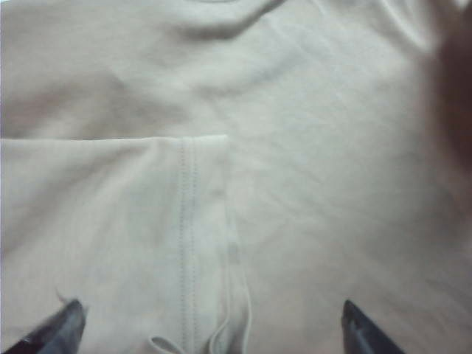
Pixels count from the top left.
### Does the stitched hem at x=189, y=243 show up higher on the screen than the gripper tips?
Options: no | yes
yes

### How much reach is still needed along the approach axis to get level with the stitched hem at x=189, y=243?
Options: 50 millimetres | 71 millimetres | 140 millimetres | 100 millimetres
71 millimetres

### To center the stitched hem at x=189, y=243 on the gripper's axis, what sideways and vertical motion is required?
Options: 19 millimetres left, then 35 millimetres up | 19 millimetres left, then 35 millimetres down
19 millimetres left, then 35 millimetres down

